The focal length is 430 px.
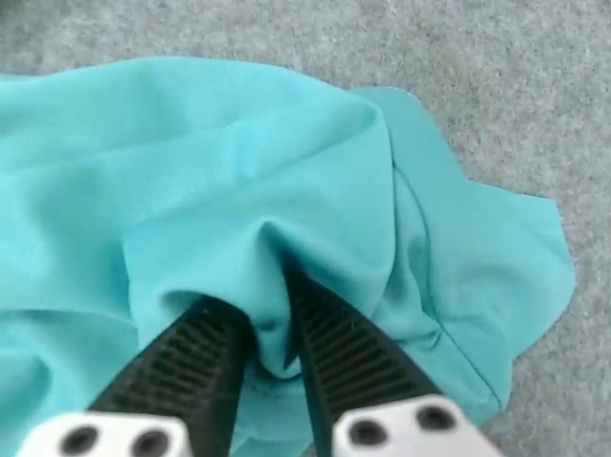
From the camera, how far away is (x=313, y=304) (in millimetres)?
115

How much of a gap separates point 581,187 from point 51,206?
20.0 centimetres

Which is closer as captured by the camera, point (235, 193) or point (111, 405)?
point (111, 405)

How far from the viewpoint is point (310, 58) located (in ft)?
0.532

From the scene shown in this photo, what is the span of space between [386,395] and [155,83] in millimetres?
110

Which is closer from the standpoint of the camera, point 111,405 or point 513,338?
point 111,405

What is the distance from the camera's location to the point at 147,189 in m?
0.133

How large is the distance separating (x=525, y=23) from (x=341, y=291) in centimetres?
14.8

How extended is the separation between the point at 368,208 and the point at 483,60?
0.310 ft

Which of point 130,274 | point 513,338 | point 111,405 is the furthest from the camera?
point 513,338

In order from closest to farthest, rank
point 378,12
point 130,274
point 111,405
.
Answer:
1. point 111,405
2. point 130,274
3. point 378,12

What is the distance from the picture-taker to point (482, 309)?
5.75 inches

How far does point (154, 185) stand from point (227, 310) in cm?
4.7

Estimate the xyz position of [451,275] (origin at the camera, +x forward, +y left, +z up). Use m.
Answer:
(0.144, -0.048, -0.016)

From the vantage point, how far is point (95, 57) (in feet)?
0.469

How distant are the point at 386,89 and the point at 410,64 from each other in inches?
0.90

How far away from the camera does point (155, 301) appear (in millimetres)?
117

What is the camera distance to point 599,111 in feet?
0.634

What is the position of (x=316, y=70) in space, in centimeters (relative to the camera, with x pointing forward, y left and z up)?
(16.2, -0.4, 5.9)

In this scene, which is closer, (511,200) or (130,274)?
(130,274)

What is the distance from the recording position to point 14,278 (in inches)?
4.75

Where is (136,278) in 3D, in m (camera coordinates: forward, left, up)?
(0.124, 0.048, -0.014)

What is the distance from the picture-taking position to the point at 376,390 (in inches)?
3.40
